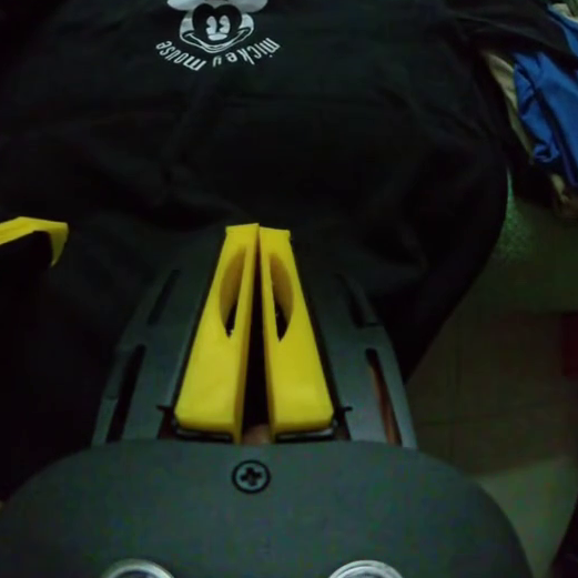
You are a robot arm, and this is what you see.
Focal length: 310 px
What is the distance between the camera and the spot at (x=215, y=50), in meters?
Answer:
0.229 meters
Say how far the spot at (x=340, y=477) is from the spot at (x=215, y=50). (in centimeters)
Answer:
32.1 centimeters
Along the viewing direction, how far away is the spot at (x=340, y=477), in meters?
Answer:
0.051 meters
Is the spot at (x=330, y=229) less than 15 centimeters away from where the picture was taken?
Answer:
no
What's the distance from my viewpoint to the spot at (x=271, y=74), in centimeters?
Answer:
22.6 centimeters
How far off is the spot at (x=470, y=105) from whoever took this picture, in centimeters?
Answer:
23.3 centimeters
